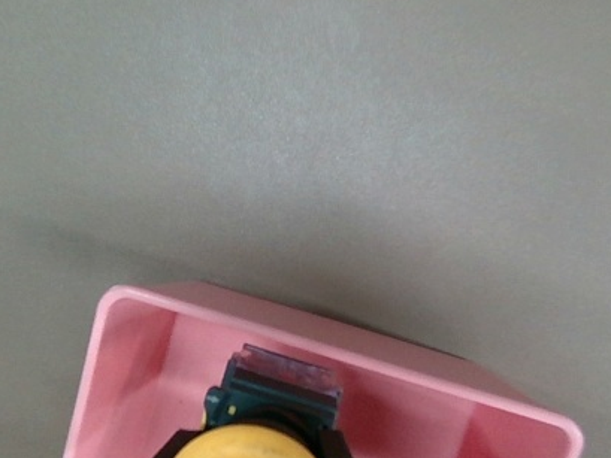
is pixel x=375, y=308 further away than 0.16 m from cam Yes.
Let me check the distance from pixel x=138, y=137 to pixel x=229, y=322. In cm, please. Around 9.7 cm.
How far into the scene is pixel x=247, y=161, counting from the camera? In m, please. Around 0.231 m.
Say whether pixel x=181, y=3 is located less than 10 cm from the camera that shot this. No.
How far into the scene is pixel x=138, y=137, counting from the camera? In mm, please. Around 231 mm.
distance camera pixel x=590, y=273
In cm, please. Around 22.9 cm.
